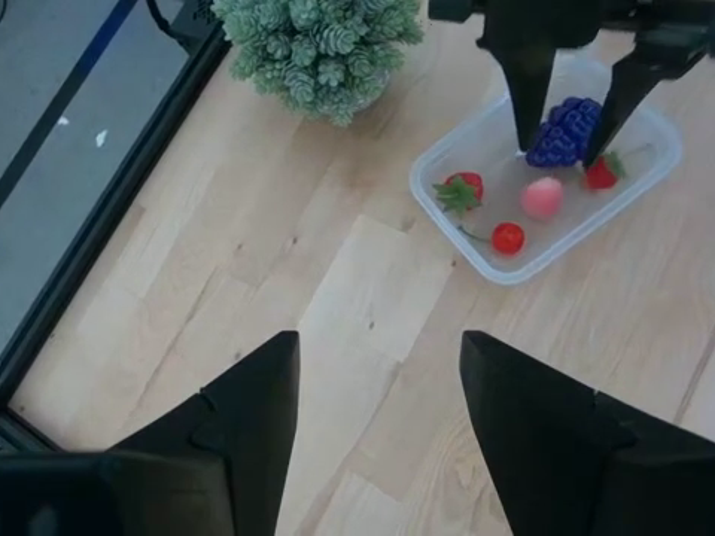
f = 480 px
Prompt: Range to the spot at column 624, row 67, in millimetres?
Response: 247 millimetres.

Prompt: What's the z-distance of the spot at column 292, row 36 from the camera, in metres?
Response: 0.346 metres.

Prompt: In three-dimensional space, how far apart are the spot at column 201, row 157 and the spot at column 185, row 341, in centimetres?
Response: 17.8 centimetres.

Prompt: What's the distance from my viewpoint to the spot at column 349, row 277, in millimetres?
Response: 412 millimetres.

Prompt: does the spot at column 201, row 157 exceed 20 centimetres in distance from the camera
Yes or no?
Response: Yes.

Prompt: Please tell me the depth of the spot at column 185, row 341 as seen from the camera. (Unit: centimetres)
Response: 42.0 centimetres.

